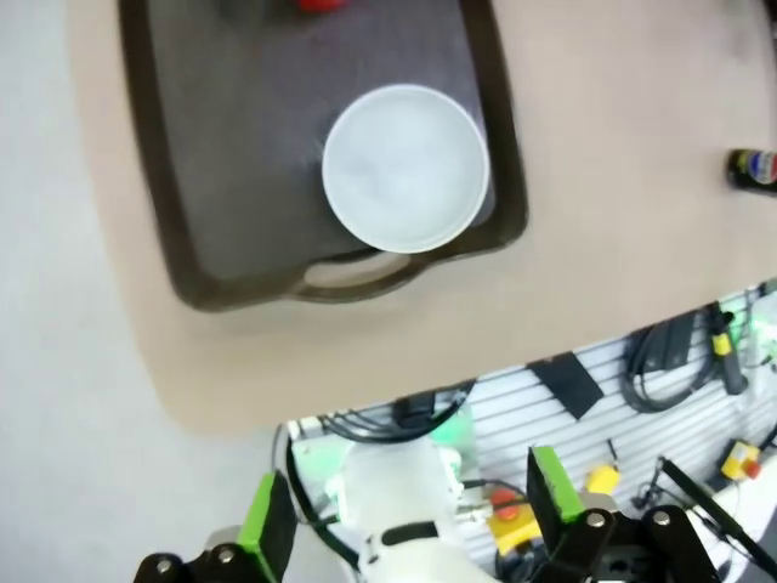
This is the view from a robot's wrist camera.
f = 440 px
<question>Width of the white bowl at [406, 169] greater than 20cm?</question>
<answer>no</answer>
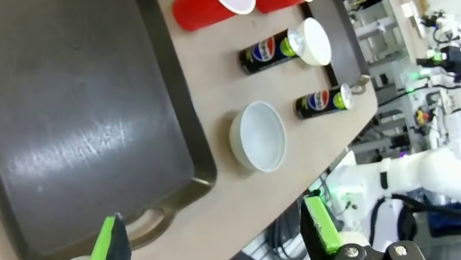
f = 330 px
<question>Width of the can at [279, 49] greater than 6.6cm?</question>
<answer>no</answer>
